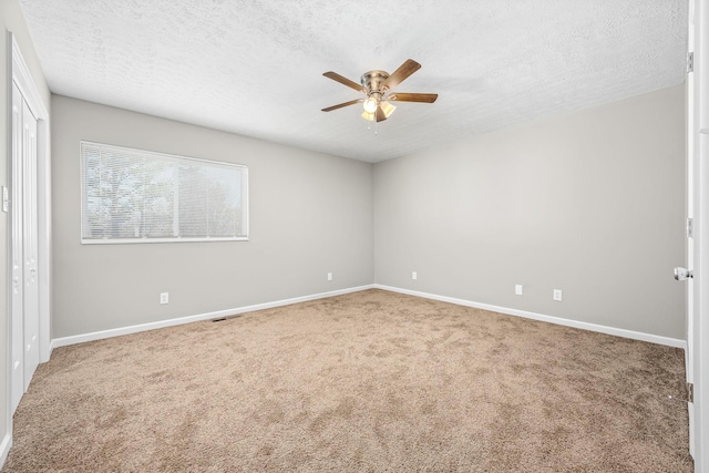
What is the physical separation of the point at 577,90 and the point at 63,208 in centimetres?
505

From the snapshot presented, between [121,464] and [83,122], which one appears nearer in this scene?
[121,464]

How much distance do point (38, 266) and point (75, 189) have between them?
33.3 inches

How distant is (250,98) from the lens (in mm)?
3033

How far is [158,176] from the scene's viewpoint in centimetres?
353

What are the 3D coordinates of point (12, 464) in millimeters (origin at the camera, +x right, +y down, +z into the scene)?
(-1628, 1087, 1468)

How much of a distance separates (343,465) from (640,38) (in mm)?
3233

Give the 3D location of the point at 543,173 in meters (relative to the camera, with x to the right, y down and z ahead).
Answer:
(2.26, -0.75, 3.68)

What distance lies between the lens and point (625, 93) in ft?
9.78

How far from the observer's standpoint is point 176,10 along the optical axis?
1.86m

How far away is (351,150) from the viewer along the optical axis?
16.3 ft

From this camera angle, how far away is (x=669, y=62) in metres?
2.43

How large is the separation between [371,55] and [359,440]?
8.27 ft

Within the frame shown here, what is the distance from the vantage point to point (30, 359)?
2.35 meters

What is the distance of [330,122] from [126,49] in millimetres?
2021

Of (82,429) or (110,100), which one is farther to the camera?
(110,100)

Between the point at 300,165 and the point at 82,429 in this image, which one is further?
the point at 300,165

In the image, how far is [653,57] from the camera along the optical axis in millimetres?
2350

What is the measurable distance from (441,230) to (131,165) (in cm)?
409

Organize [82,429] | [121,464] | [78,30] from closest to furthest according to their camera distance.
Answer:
1. [121,464]
2. [82,429]
3. [78,30]

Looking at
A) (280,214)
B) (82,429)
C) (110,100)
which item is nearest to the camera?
(82,429)

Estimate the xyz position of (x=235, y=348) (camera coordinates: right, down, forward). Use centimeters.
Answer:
(-113, 106, 292)

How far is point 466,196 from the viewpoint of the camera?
4.44 metres
